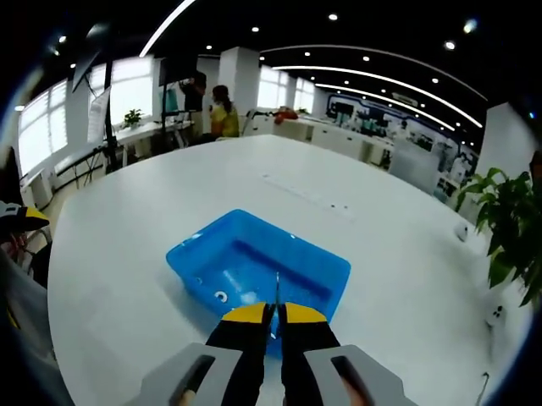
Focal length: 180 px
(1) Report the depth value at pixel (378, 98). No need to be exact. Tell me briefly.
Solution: Estimated at 4.0 meters.
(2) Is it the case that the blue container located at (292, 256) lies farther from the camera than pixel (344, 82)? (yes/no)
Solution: No
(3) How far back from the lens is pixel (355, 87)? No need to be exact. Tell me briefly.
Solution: The depth is 4.2 meters.
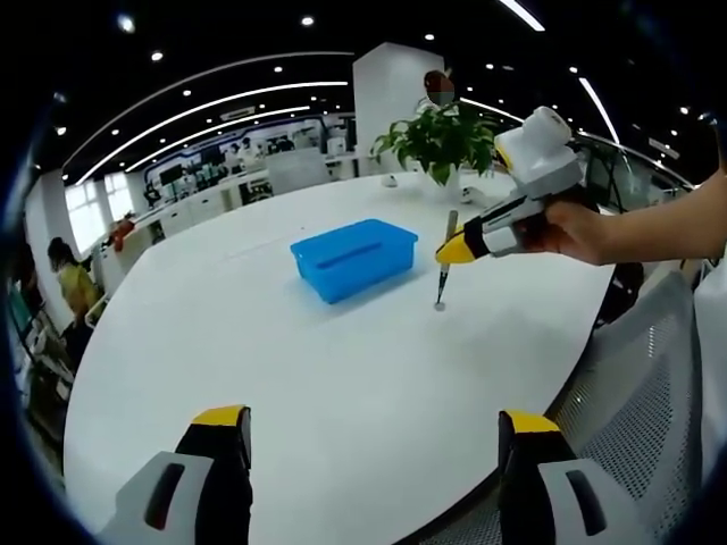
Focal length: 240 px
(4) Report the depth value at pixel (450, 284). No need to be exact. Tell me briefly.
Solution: Estimated at 0.3 meters.
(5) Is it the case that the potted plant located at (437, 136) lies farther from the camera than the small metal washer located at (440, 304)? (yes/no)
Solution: Yes
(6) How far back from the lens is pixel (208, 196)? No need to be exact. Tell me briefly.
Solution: The depth is 1.9 meters.
